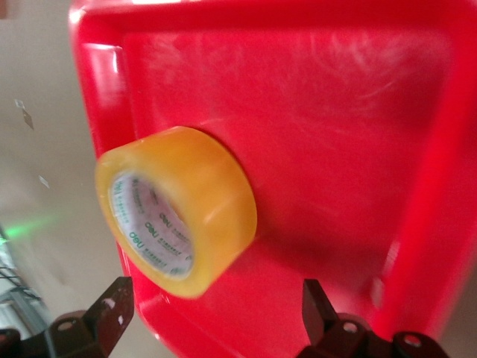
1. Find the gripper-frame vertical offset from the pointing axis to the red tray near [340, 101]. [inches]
Nudge it 3.9 inches up.
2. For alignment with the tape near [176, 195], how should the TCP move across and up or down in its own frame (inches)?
Jog 1.0 inches to the left and 2.0 inches up.
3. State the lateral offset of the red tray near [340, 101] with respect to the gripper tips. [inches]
Something like 2.3 inches to the right.
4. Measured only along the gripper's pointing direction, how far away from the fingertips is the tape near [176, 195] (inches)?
0.2 inches or so.
